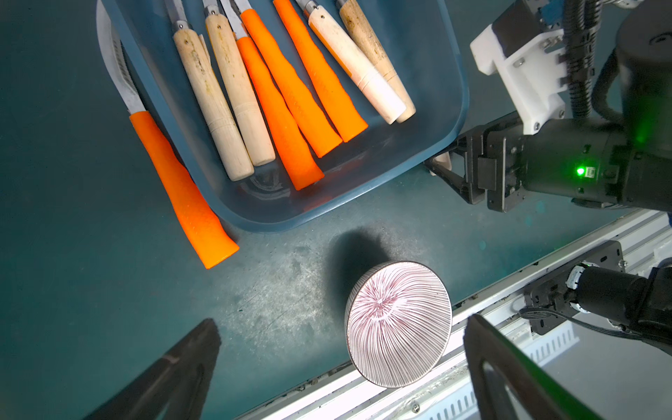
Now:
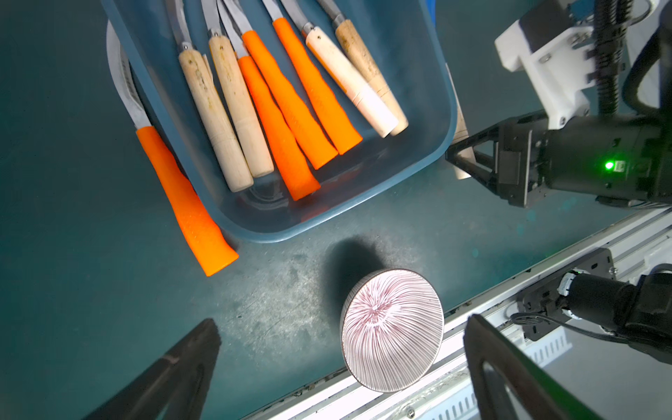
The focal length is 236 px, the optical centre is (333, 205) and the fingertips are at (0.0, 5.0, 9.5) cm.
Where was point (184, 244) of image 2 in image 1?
[182, 236]
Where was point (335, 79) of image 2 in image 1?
[339, 62]
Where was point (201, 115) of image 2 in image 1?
[198, 99]
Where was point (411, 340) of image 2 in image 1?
[417, 334]
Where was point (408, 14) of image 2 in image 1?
out of view
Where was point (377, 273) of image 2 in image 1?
[383, 266]
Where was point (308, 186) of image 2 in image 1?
[311, 175]
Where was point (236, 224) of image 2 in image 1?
[237, 215]
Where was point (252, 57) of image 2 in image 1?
[252, 37]
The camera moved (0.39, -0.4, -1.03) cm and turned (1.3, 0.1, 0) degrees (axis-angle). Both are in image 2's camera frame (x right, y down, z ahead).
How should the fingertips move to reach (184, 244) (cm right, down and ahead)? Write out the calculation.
Match in image 1: (182, 236)
Lens distortion: small
Corrected for the turn = (182, 236) rotated by (-1.3, -0.1, 0) degrees = (181, 242)
Parallax in x = 181 - 184 = -3 px, too small to triangulate
Depth by eye ≈ 23.5 cm
Right of the camera ≈ -14.9 cm
Down from the camera ≈ 3.7 cm
From the fingertips = (right, down, depth) - fingertips = (-14.9, 3.7, 23.5) - (0.0, 5.0, 9.5) = (-14.9, -1.3, 14.0) cm
If I closed now, would that point be between the fingertips? no
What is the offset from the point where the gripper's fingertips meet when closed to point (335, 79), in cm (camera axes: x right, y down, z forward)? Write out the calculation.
Match in image 1: (339, 62)
Lens distortion: small, but non-square pixels can throw off triangulation
Depth by eye ≈ 25.5 cm
Right of the camera ≈ 0.2 cm
Down from the camera ≈ -12.7 cm
From the fingertips = (right, down, depth) - fingertips = (0.2, -12.7, 25.5) - (0.0, 5.0, 9.5) = (0.2, -17.7, 16.0) cm
If I closed now, would that point be between the fingertips? no
